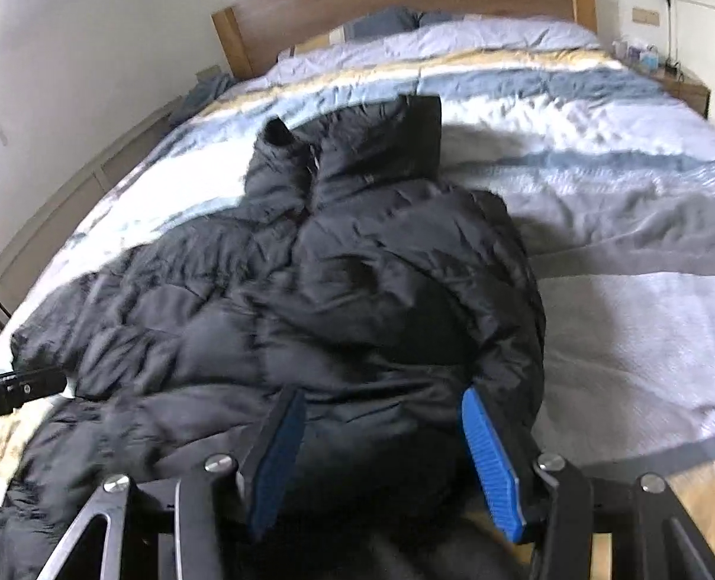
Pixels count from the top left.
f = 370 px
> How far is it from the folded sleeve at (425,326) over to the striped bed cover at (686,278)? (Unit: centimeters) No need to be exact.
~28 centimeters
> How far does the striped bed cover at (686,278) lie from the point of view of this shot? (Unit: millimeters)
About 241 millimeters from the camera.
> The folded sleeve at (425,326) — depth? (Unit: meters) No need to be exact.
Maybe 0.20 meters.
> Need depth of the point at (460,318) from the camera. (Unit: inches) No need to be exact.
I'd estimate 8 inches.
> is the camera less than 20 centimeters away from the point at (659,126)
nope
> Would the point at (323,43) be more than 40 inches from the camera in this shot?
yep
